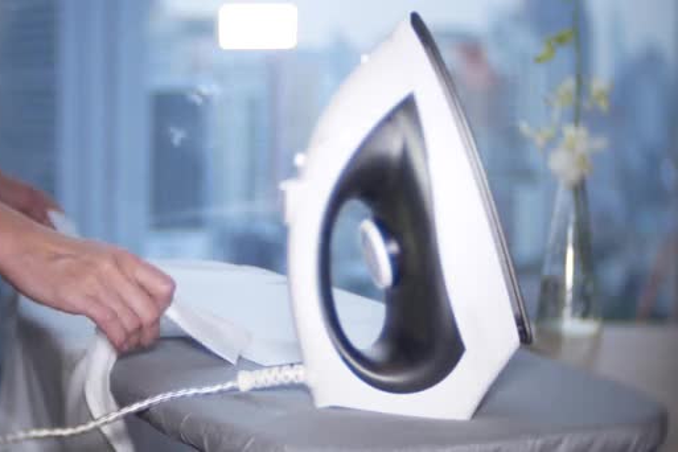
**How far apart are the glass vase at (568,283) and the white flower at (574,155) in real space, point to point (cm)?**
around 14 cm

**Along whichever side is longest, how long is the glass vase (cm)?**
around 20 cm

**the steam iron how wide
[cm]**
around 13 cm

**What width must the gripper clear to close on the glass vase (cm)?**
around 6 cm

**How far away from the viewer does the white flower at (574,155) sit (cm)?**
around 173 cm

